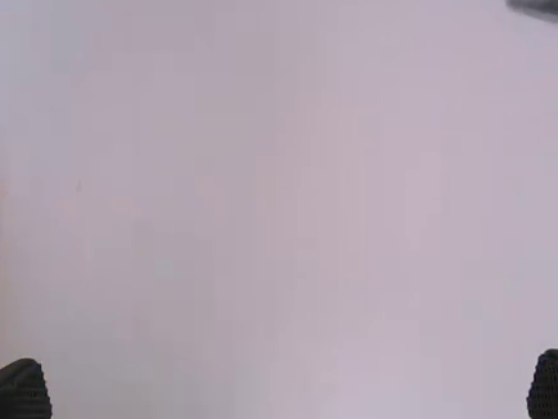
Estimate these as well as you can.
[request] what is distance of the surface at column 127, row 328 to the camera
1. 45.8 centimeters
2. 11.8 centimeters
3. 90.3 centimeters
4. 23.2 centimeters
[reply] 4
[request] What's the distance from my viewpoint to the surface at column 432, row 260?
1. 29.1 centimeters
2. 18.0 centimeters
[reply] 1
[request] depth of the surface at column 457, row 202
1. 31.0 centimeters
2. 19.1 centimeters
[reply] 1
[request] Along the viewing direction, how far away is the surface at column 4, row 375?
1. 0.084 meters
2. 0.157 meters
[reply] 1
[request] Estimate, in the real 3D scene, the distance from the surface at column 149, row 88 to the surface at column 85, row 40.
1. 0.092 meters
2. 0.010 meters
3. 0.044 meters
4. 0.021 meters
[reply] 3
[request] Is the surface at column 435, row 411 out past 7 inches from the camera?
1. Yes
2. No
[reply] 1
